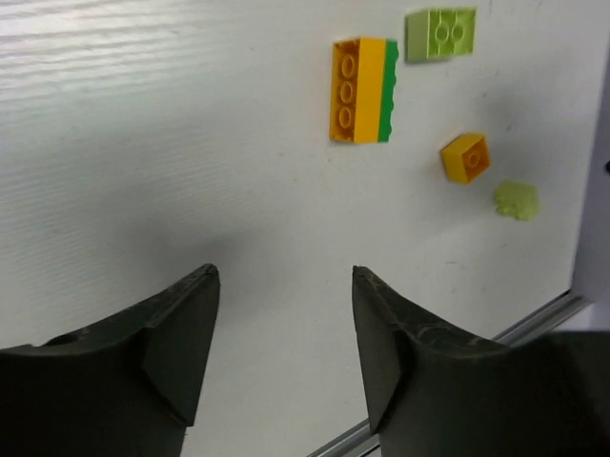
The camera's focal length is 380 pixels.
How far is it, along the gripper's heading, from the fingertips to the small orange brick located at (x=466, y=157)?
approx. 0.168 meters
Give the depth of the pale yellow-green brick located at (x=440, y=34) relative to the camera.
approx. 0.265 meters
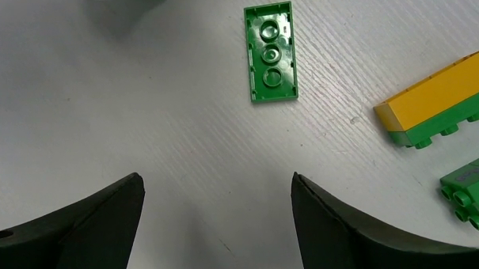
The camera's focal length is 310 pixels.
How far is it, along the gripper's heading, from the fingertips to the yellow-topped bar located at (x=435, y=107)?
approx. 0.046 meters
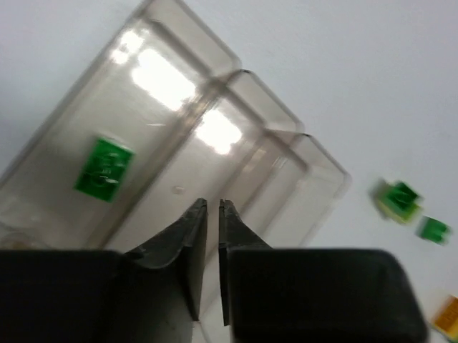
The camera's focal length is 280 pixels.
How far is it, along the gripper's heading, from the fingertips to the small green plastic brick?
approx. 0.064 meters
